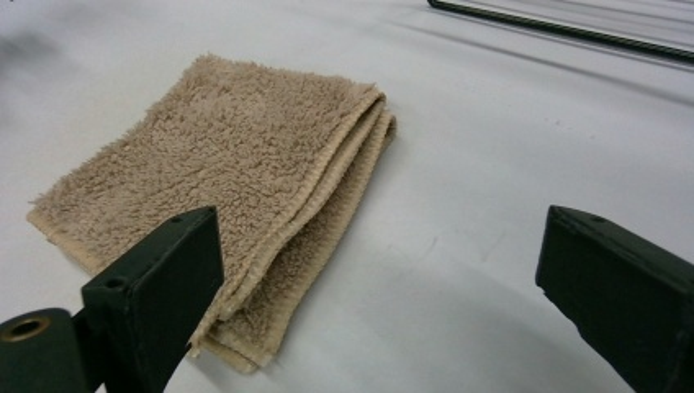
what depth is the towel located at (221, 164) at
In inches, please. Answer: About 6.2in
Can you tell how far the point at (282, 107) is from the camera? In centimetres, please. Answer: About 17.0cm
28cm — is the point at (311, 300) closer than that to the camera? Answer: Yes
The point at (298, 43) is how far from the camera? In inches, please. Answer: About 9.1in
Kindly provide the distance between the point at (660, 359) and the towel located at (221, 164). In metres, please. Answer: About 0.152m
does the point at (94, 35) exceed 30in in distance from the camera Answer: No
